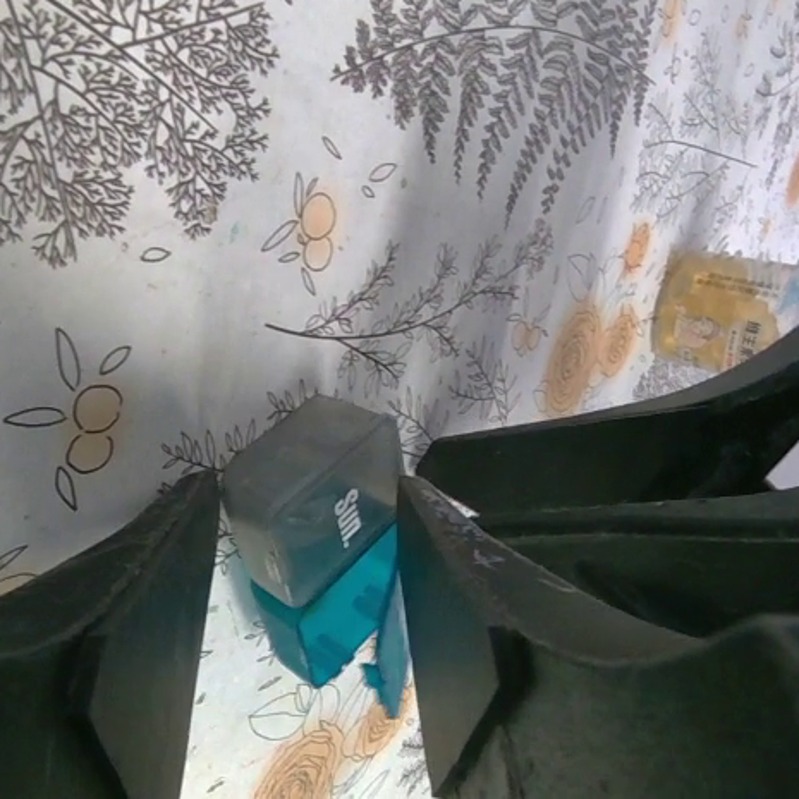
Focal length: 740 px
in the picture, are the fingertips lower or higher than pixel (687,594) The fingertips are higher in the picture.
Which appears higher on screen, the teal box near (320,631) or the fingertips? In the image, the fingertips appear higher than the teal box near (320,631).
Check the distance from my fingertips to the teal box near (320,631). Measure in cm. 3.2 cm in a straight line.
